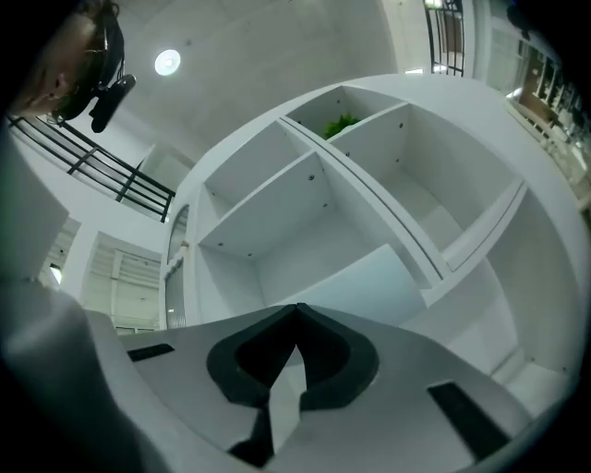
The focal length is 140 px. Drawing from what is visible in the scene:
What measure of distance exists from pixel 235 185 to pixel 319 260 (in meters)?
0.475

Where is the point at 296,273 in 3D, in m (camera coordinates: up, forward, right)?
(-0.122, 0.446, 0.003)

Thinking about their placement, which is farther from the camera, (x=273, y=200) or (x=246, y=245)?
(x=246, y=245)

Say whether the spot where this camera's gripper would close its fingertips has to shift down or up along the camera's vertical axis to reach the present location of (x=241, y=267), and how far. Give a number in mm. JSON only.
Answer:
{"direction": "down", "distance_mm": 55}

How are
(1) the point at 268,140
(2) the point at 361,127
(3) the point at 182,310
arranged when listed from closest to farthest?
(2) the point at 361,127, (3) the point at 182,310, (1) the point at 268,140

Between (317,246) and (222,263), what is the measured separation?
30.4cm

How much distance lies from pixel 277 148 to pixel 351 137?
336 mm

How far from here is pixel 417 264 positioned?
0.437 feet

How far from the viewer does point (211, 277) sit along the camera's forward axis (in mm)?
333

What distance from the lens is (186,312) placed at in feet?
0.840

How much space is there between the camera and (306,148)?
1.077 feet

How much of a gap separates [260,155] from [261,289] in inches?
20.37

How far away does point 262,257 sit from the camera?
528 mm

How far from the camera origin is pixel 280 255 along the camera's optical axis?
0.496 m

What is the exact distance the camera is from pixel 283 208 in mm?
372

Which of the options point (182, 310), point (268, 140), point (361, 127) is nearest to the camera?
point (361, 127)

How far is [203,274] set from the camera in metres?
0.314

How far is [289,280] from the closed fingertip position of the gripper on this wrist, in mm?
355

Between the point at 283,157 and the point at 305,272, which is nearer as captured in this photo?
the point at 305,272

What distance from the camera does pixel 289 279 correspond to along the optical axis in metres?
0.450

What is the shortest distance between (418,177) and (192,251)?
2.348 ft

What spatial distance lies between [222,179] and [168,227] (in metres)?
0.341

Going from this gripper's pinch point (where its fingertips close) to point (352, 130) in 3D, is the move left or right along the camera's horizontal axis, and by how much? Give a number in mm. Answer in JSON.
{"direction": "right", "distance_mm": 129}

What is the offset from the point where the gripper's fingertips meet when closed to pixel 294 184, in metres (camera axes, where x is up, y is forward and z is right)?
(0.177, 0.214, 0.003)

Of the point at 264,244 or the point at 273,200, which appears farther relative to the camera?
the point at 264,244

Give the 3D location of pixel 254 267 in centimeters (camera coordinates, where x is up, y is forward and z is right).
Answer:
(-12.0, 52.2, -16.1)

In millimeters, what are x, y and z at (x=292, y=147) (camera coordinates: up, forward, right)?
(362, 510, -15)
